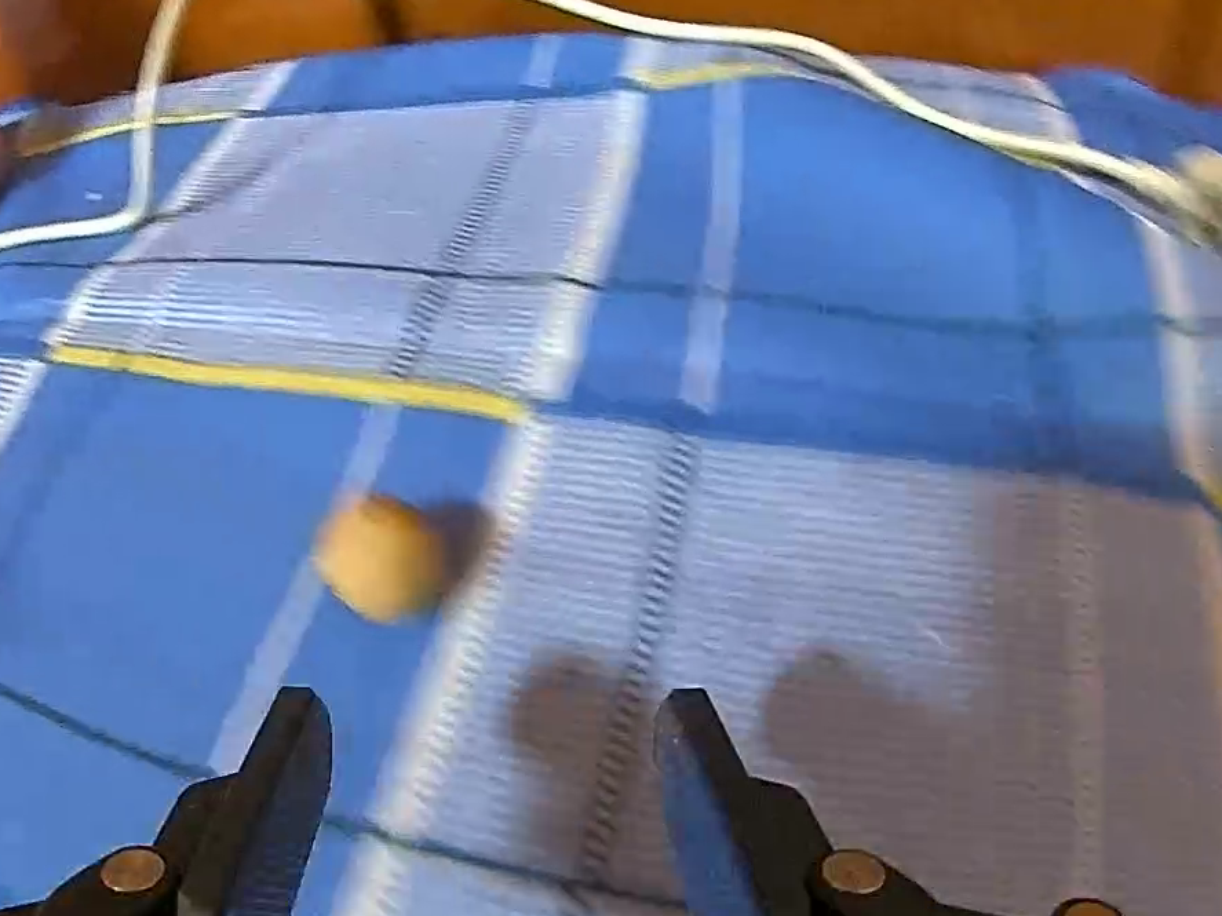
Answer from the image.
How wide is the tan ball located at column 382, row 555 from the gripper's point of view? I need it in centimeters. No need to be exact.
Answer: roughly 3 centimeters
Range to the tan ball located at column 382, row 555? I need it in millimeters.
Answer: roughly 168 millimeters
